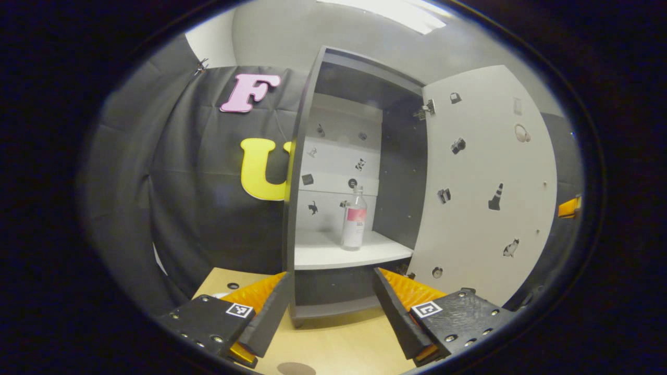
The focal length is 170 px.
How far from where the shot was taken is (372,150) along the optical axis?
2.343ft

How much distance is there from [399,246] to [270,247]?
1.991ft

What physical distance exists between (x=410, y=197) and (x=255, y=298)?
539 mm

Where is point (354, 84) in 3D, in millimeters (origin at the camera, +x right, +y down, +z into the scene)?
(76, -426, 478)

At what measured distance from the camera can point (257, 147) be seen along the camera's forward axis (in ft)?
2.37

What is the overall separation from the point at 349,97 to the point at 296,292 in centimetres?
90.2

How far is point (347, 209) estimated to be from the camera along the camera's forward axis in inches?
18.67

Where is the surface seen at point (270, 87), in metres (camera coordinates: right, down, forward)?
(-0.371, -0.685, 0.761)

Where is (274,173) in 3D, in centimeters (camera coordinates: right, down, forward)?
(-27.6, -8.8, 75.7)

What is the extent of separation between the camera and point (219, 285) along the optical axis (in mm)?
516

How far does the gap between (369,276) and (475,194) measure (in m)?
0.54

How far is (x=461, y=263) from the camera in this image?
27.6 centimetres

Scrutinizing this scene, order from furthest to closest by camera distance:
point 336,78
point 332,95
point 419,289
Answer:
point 332,95, point 336,78, point 419,289

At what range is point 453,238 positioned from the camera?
322 millimetres

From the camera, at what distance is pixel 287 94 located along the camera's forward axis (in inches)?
31.43

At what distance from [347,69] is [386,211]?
0.60m

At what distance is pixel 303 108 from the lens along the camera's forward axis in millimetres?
300

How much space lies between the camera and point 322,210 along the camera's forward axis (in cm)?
65.8

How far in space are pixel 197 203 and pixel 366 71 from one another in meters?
0.94

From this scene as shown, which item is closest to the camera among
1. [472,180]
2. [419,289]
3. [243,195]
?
[419,289]

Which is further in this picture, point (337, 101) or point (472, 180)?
point (337, 101)

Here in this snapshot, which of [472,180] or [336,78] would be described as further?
[336,78]

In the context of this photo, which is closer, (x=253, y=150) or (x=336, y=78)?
(x=336, y=78)
